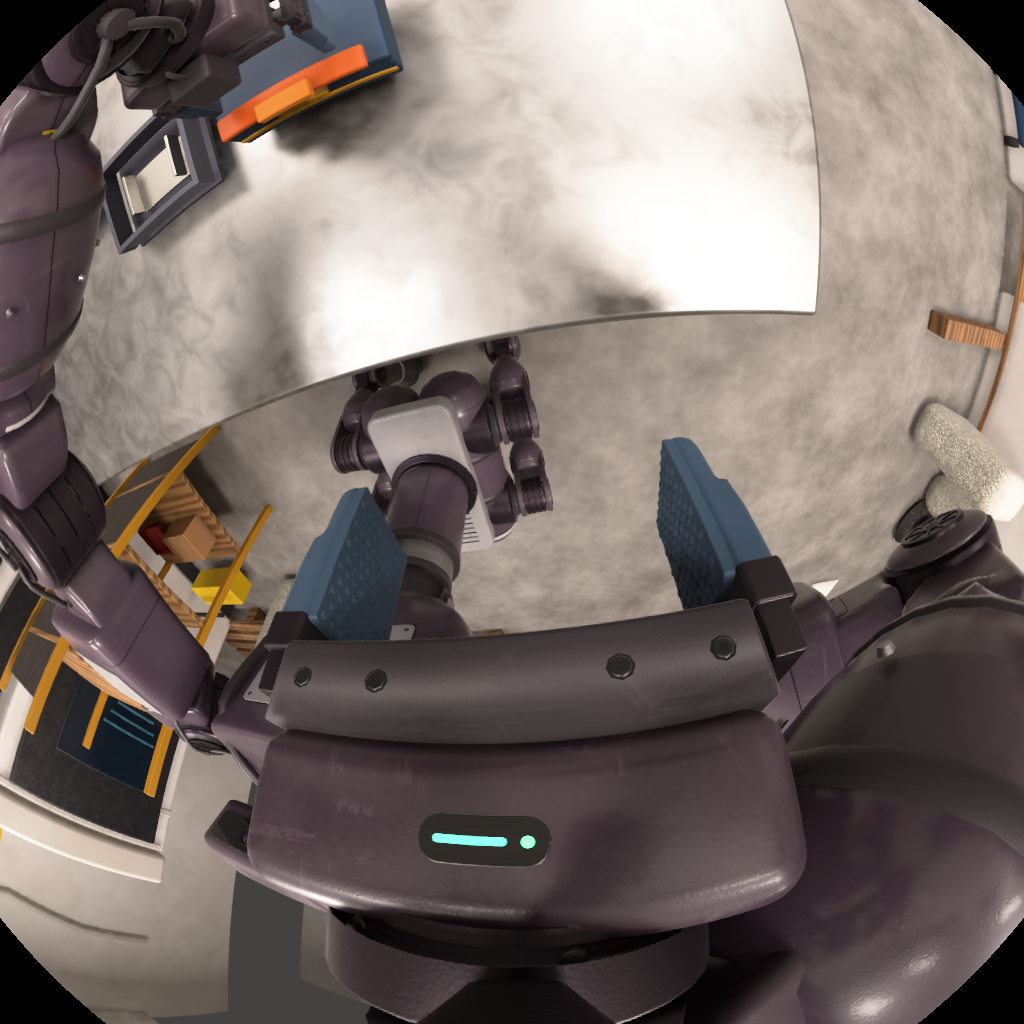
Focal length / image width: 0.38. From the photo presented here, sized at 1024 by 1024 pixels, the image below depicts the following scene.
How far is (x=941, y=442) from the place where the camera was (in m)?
1.065

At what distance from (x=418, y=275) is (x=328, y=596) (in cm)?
37.1

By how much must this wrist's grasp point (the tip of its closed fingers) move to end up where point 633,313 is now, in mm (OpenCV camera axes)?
(129, -212, 242)

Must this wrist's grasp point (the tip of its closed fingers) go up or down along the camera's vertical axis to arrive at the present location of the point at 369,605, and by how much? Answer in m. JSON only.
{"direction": "down", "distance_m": 0.031}

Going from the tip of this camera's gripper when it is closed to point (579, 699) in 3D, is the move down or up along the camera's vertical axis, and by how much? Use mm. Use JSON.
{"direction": "down", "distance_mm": 31}

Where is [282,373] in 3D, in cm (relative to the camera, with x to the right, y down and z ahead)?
(-28.8, -17.4, 41.6)

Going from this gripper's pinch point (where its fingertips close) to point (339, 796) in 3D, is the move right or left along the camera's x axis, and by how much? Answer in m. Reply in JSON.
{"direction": "left", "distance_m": 0.030}

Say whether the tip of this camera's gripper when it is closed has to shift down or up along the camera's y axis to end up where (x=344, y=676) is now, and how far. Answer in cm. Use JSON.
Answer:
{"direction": "down", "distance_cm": 3.3}

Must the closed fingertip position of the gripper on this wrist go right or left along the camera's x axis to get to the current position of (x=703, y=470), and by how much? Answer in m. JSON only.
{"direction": "right", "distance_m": 0.049}

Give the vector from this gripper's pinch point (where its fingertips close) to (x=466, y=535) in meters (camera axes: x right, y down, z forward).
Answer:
(-0.115, 0.060, 0.843)

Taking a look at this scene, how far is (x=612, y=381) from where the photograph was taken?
51.34 inches

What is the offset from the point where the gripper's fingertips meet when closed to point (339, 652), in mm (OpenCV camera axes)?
(-37, 30, -61)

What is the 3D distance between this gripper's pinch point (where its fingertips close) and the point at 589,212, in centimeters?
34.4

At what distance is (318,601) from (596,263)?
394 millimetres

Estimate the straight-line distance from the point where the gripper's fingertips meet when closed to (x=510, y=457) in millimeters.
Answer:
922

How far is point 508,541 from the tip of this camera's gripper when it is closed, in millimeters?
1741

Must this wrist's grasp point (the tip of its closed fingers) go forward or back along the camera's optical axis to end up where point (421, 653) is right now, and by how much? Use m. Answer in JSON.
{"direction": "back", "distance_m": 0.064}

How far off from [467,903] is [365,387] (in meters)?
1.062

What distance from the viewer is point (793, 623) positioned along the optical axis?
6.1 cm

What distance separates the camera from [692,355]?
1214 mm
